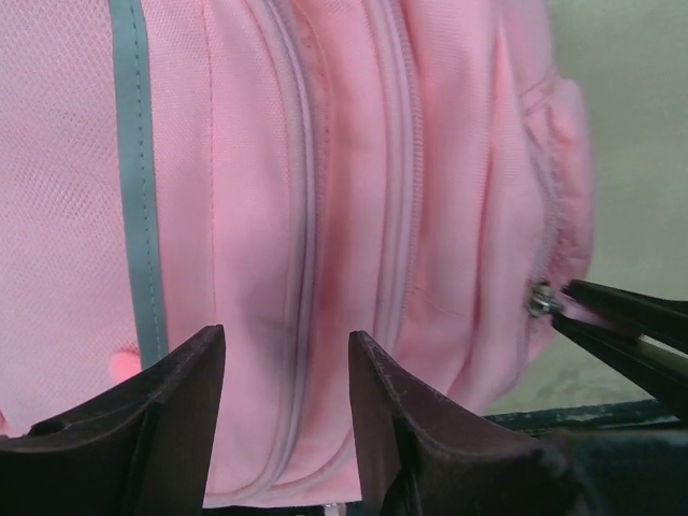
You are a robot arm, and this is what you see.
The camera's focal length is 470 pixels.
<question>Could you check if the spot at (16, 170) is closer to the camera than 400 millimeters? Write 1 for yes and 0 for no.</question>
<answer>1</answer>
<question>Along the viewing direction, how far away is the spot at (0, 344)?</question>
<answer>About 184 millimeters.</answer>
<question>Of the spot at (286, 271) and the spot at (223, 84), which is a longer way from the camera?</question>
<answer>The spot at (286, 271).</answer>
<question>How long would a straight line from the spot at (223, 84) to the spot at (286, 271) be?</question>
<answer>About 62 millimeters.</answer>
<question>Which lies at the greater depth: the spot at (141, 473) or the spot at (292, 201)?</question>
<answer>The spot at (292, 201).</answer>
